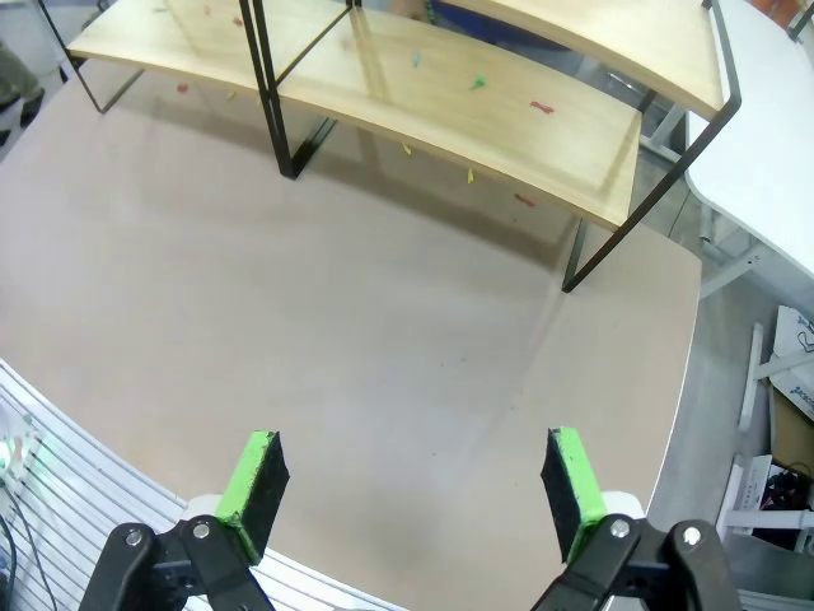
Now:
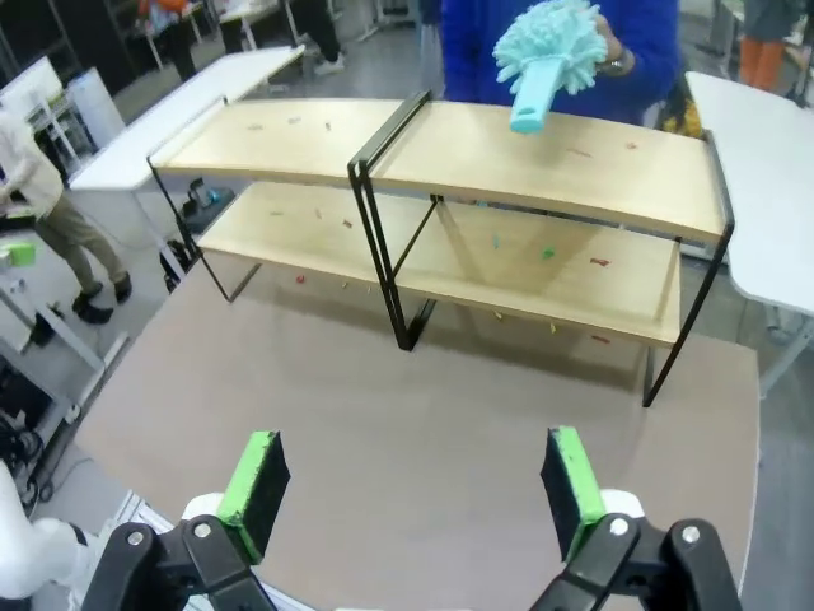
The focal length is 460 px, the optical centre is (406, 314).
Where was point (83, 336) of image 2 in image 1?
out of view
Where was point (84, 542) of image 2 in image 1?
out of view
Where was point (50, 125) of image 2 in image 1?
out of view
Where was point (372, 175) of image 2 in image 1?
out of view
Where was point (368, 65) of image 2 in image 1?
out of view
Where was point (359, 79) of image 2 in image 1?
out of view
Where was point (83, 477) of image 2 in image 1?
out of view
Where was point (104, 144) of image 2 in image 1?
out of view
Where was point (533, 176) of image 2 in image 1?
out of view
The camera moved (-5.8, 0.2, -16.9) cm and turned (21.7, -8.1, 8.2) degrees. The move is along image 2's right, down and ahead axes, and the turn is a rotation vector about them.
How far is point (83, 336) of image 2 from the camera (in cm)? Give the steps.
In image 1: out of view, so can't triangulate
Estimated depth ≈ 225.1 cm
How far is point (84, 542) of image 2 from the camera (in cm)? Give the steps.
In image 1: out of view, so can't triangulate
Estimated depth ≈ 57.6 cm
